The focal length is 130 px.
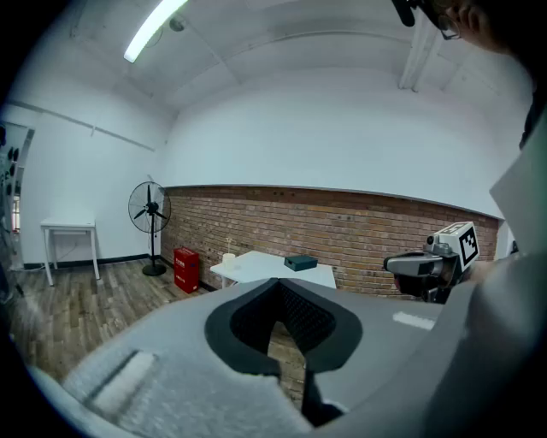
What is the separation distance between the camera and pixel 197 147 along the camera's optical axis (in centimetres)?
158.0

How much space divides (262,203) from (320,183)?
24.18 inches

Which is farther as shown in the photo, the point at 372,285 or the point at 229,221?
the point at 229,221

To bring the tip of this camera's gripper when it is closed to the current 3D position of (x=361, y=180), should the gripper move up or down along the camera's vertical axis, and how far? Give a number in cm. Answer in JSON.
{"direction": "up", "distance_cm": 35.8}

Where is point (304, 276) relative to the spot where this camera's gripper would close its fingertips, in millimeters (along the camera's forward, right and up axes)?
(728, 200, -359)

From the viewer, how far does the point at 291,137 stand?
3.700 ft

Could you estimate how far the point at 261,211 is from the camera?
134.1cm

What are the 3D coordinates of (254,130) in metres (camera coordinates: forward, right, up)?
(1.270, -0.227, 0.969)

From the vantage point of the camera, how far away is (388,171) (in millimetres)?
837

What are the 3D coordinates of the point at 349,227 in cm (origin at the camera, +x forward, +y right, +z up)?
(105.6, 66.3, -9.4)

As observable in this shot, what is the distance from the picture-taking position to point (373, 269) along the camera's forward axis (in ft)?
3.141

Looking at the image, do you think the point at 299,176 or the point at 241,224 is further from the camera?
the point at 241,224

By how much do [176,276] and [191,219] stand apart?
2.815 feet

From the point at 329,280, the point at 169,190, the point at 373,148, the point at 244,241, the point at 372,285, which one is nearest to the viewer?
the point at 329,280

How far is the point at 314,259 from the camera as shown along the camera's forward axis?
102.4cm

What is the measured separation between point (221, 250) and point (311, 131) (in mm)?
1632

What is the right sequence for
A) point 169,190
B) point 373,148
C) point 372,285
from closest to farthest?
1. point 373,148
2. point 372,285
3. point 169,190

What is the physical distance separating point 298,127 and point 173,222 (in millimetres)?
2360

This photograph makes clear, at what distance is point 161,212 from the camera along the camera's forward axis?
2035 mm

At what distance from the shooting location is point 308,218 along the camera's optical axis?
1.178m

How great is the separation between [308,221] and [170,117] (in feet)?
11.074

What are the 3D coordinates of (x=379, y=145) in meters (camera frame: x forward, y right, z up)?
(0.858, 0.923, 0.637)

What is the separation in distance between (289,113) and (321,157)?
64.8 cm

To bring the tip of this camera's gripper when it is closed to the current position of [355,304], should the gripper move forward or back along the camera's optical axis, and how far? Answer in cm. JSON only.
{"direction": "back", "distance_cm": 6.0}

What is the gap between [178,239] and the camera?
183.2 cm

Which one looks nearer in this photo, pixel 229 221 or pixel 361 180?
pixel 361 180

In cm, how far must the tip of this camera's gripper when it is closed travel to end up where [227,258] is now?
79.0
